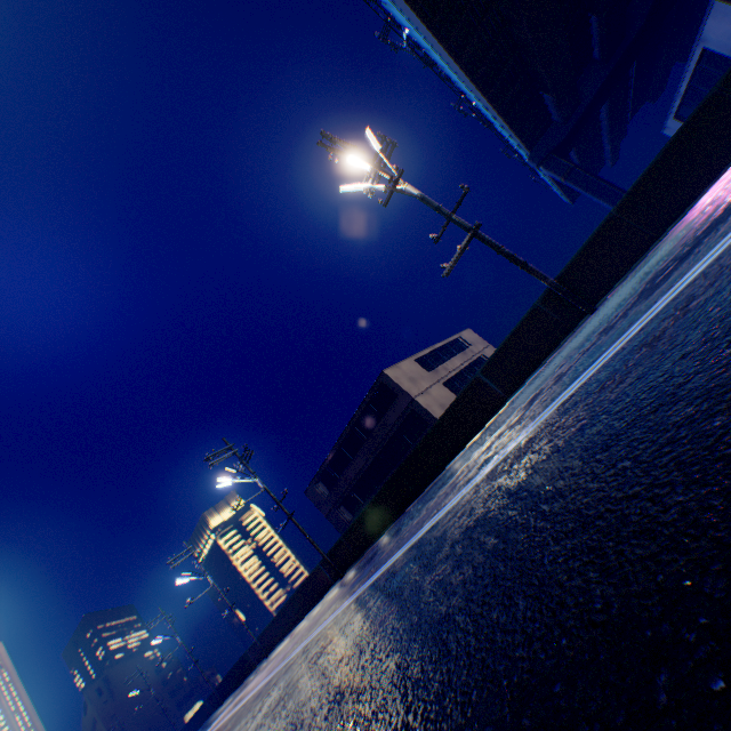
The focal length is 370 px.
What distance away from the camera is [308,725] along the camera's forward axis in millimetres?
2471

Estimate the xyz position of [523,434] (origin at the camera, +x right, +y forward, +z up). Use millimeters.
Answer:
(1782, 4117, -778)

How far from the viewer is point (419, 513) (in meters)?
7.97

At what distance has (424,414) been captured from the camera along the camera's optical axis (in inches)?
1005

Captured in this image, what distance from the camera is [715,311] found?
189 centimetres

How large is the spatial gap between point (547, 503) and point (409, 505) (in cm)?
1403

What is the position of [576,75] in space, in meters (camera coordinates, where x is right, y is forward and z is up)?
(19.60, 34.00, 26.93)

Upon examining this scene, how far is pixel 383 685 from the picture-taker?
6.08 ft

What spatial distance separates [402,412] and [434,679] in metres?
25.3

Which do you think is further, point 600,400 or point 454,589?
point 600,400

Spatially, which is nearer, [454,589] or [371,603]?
[454,589]

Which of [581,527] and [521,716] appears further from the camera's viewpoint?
[581,527]

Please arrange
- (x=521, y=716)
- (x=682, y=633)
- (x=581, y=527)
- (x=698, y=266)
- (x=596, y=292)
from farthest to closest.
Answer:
(x=596, y=292), (x=698, y=266), (x=581, y=527), (x=521, y=716), (x=682, y=633)

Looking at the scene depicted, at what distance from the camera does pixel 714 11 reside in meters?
14.8

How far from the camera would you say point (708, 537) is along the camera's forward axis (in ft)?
2.70

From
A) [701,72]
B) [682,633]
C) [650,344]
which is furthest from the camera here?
[701,72]

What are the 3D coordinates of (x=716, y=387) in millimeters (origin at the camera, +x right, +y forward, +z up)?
(1242, 1292, -79)

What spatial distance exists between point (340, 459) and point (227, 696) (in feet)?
71.3

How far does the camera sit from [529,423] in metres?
4.41

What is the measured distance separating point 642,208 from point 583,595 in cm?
1090

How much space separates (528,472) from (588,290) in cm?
915

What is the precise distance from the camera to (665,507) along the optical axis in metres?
1.03

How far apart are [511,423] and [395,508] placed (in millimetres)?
10752
